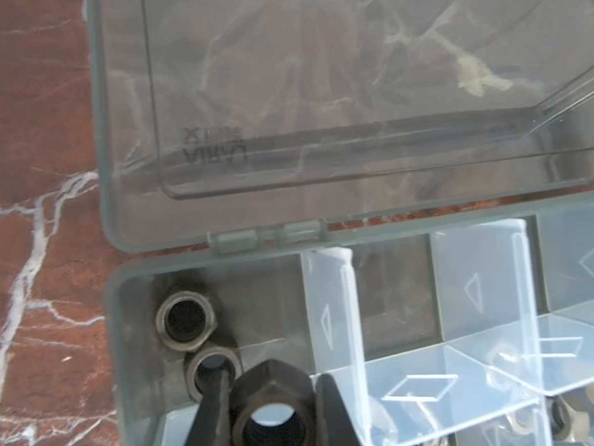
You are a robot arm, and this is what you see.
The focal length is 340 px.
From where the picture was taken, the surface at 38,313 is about 138 mm away.
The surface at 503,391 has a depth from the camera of 139 mm.
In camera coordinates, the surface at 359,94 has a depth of 175 mm.
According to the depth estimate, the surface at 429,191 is 187 mm from the camera.
